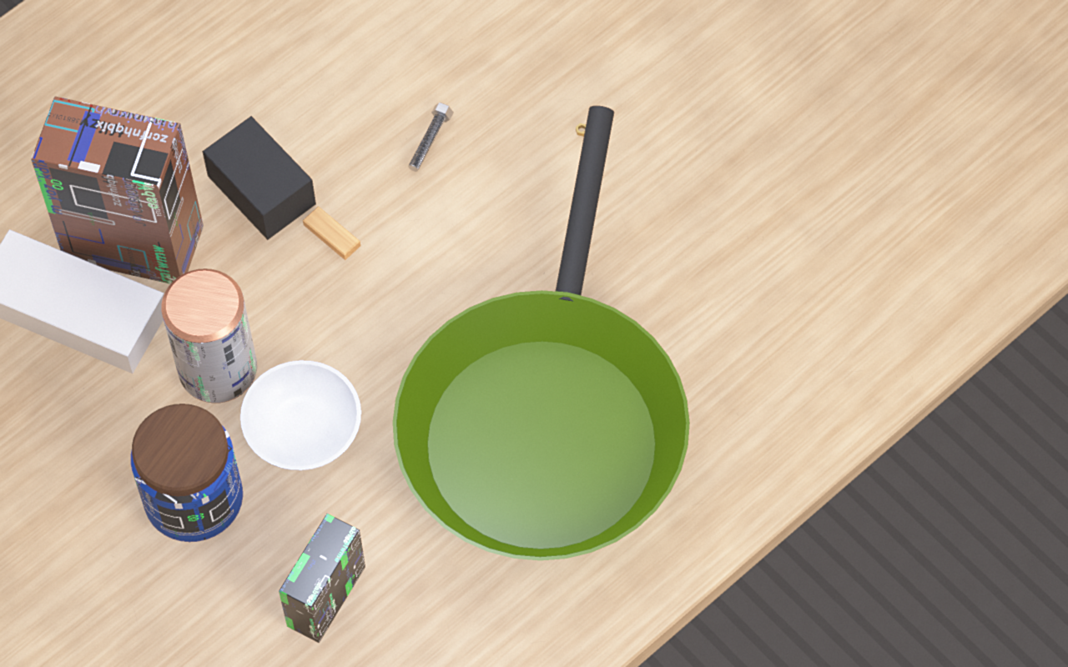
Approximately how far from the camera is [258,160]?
2491 millimetres

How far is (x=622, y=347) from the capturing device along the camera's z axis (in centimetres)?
243.7

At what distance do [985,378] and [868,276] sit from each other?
974 mm

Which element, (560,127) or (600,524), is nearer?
(600,524)

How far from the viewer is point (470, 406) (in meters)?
2.43

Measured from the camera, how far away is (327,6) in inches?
102.85

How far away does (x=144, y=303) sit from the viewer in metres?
2.44

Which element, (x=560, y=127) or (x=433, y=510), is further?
(x=560, y=127)

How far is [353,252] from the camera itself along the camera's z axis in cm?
250.0

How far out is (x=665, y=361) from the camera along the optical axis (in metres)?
2.41

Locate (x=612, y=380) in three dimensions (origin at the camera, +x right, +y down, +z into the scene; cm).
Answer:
(6.5, 3.9, 244.3)

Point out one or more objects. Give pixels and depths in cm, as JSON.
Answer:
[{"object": "box", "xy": [322, 578], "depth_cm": 228.6}]

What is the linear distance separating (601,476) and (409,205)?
0.30 metres

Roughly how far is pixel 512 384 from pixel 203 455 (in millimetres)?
282

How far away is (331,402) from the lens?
2.43 m

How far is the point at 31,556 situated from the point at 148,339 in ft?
0.69

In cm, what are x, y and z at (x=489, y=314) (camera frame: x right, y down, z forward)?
(-3.7, -1.5, 243.6)
